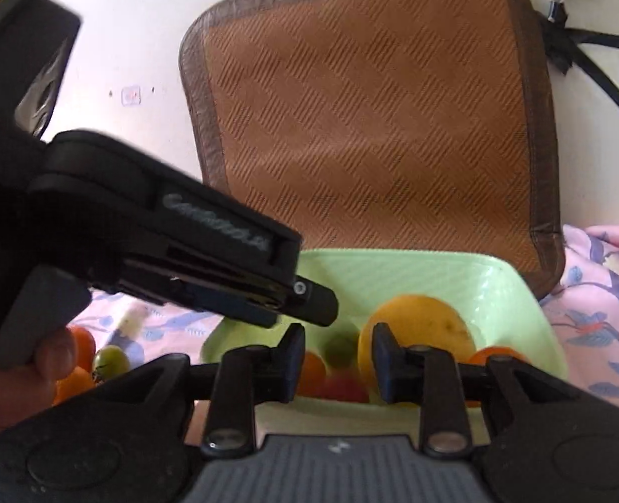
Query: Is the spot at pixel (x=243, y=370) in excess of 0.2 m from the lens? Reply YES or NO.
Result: NO.
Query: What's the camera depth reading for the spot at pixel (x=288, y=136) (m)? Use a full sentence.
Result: Looking through the camera, the spot at pixel (x=288, y=136) is about 0.375 m away.
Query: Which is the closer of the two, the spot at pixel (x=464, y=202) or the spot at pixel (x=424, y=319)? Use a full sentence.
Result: When the spot at pixel (x=464, y=202) and the spot at pixel (x=424, y=319) are compared by distance to the camera, the closer is the spot at pixel (x=424, y=319).
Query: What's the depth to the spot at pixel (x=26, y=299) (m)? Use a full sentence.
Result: In camera coordinates, the spot at pixel (x=26, y=299) has a depth of 0.083 m.
